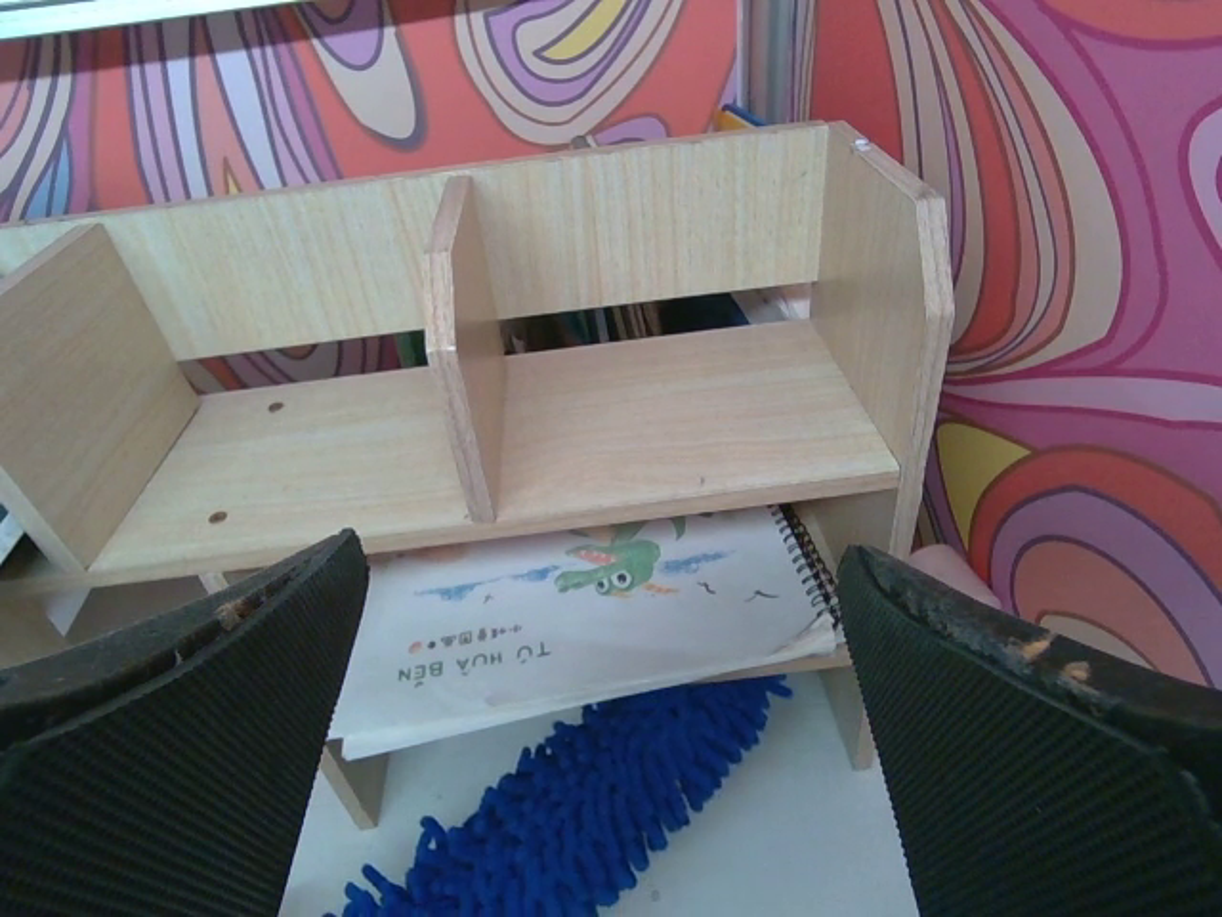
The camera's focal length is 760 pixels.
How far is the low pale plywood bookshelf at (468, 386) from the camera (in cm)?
37.7
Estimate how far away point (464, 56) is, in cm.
61.7
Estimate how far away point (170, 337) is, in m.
0.41
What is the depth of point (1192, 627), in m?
0.36
